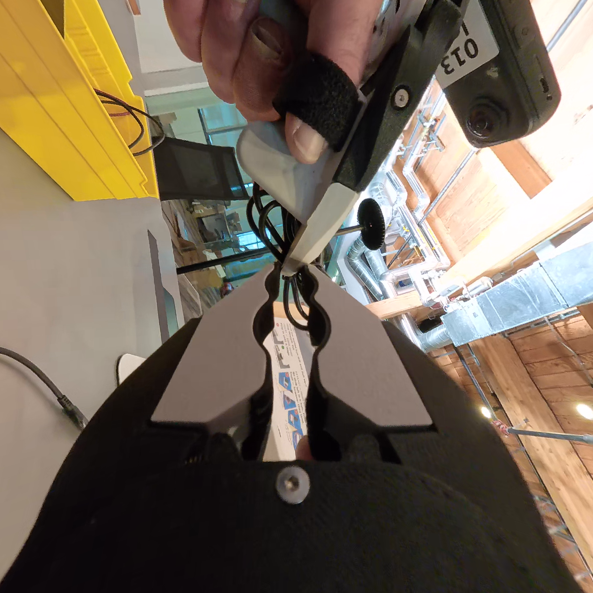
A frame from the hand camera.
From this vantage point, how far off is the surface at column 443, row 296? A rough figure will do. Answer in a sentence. It's about 9 ft away.
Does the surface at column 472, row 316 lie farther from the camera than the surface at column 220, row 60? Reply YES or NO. YES
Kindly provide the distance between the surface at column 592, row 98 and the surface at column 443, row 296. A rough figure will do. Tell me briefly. Best guess: 6 ft.
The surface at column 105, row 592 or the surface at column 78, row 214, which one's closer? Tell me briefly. The surface at column 105, row 592, it seems.
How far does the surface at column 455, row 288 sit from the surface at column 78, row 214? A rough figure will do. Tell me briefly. About 9 ft, straight-line.
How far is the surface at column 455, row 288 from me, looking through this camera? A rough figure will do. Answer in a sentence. That's 8 ft.
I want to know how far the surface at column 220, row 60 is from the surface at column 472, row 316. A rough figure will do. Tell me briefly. About 9 ft apart.
